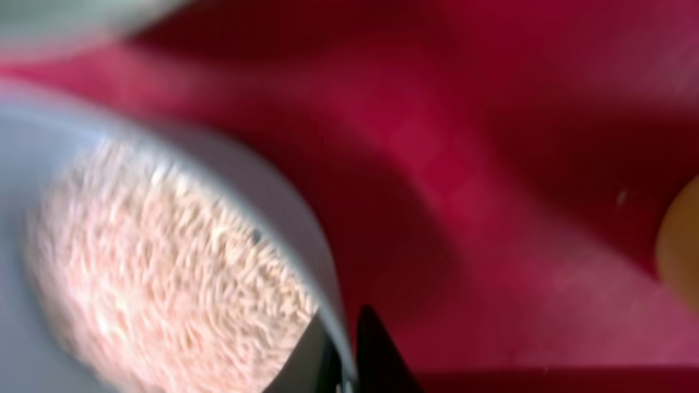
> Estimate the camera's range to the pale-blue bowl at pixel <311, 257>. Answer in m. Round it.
0.10
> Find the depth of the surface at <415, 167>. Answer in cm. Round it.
10
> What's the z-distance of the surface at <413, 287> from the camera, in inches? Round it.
4
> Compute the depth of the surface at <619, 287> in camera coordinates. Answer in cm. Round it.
11
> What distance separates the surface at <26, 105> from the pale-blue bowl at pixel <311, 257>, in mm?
84
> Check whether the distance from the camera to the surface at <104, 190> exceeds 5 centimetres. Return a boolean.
true
